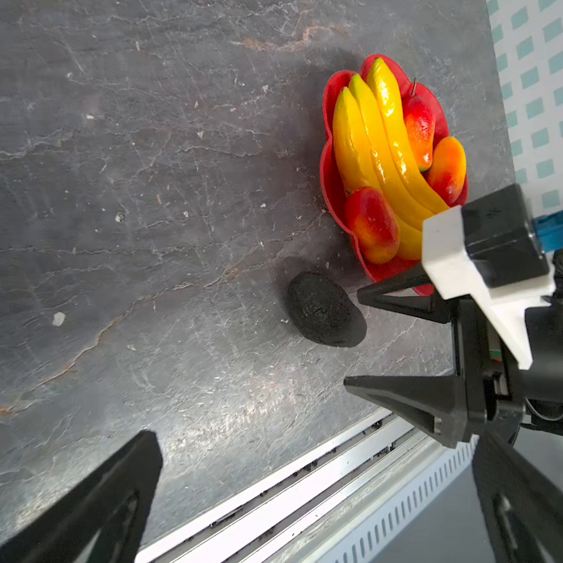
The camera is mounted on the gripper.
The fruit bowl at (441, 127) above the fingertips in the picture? yes
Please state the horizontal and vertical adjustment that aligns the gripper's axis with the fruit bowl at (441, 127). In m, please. 0.174 to the right and 0.062 up
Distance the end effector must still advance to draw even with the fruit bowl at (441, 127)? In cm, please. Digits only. 38.2
